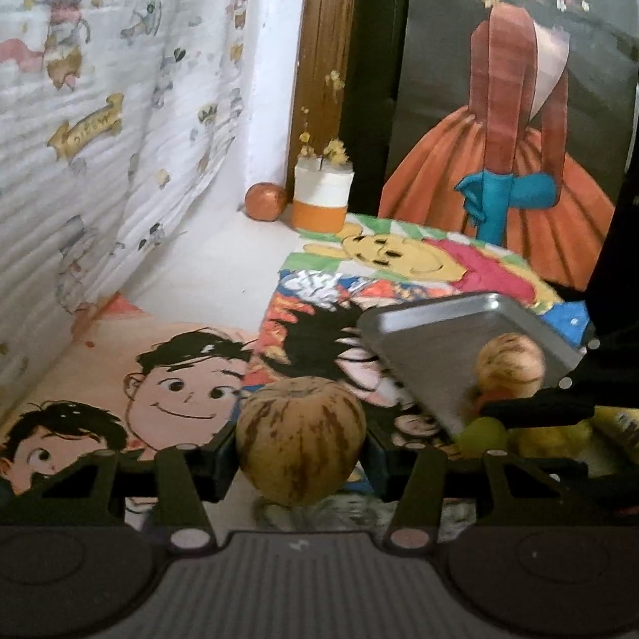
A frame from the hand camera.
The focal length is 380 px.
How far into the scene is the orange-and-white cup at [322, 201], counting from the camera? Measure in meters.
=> 0.487 m
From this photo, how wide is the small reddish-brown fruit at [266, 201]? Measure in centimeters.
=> 6.4 cm
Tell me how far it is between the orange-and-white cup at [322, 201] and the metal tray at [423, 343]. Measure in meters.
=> 0.274 m
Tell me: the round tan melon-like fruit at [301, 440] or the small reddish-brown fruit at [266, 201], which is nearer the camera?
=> the round tan melon-like fruit
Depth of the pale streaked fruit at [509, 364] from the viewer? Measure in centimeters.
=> 22.3 cm
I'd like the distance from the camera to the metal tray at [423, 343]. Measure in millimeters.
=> 305 mm
